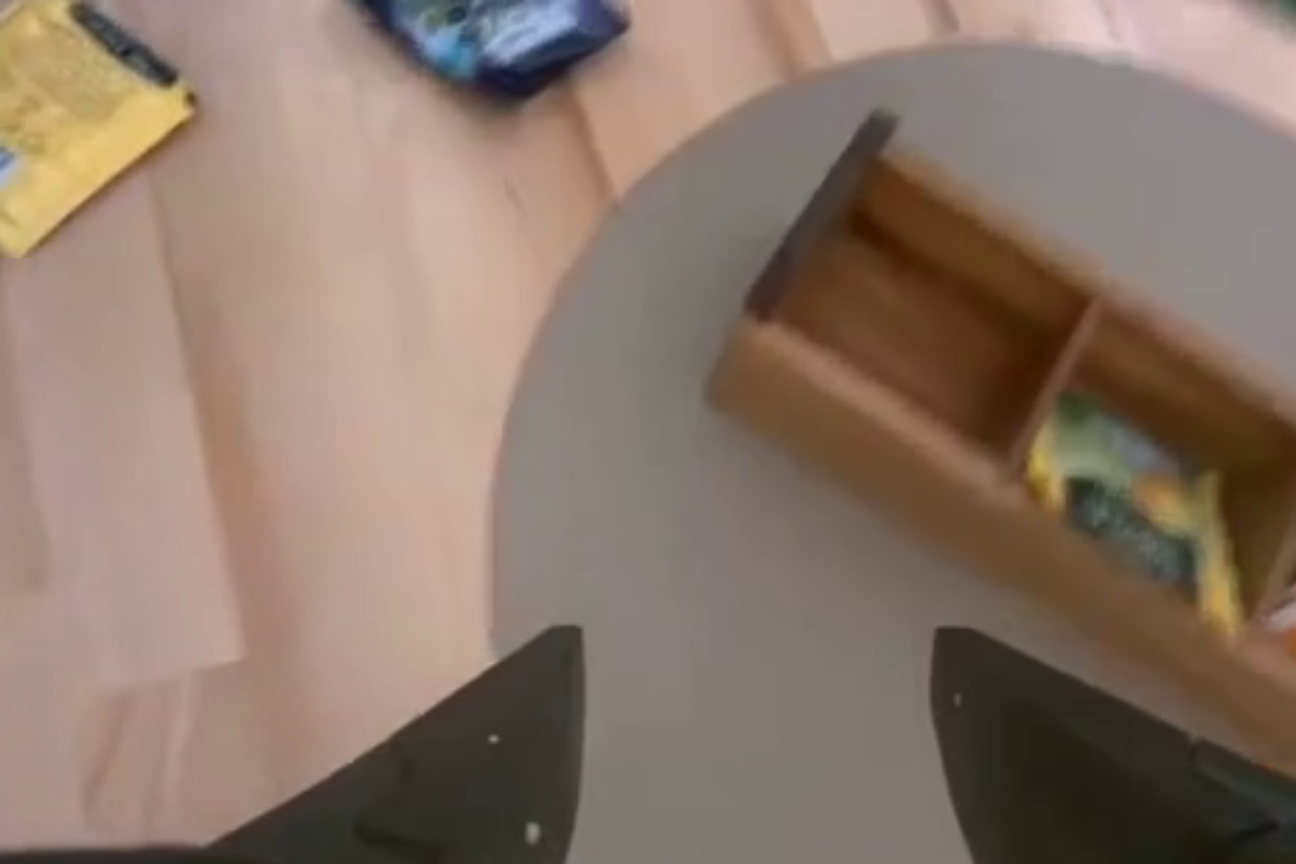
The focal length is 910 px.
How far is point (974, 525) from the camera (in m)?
0.255
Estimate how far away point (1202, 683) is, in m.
0.258
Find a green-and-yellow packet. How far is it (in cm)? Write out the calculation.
Position in the image: (1137, 500)
Endpoints: (1038, 428), (1235, 563)
Apparent size = √((1235 − 1038)² + (563 − 428)²) = 239 px
Actual size ≈ 6.5 cm
Distance = focal length × actual size / apparent size = 910 × 6.5 / 239 = 24.7 cm
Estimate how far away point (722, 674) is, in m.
0.262
